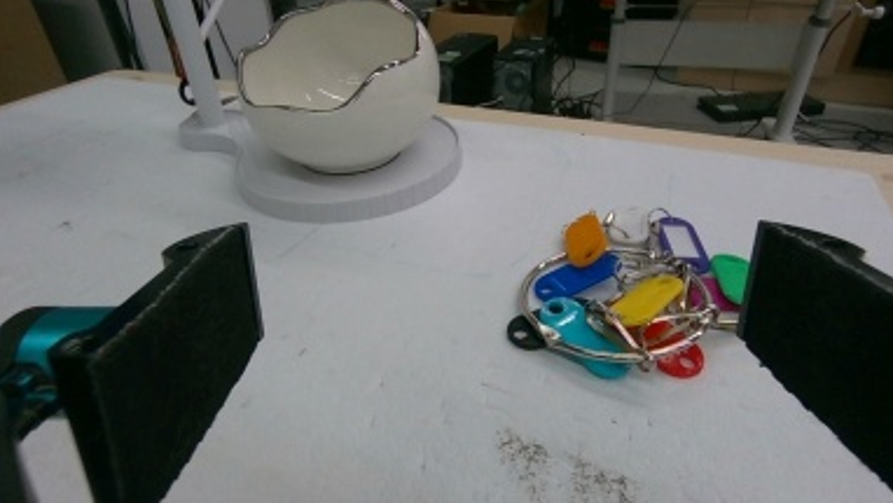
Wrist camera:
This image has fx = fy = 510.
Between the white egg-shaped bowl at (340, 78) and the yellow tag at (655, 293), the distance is 275mm.
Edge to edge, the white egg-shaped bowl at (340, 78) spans 123mm.
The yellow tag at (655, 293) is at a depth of 229mm.
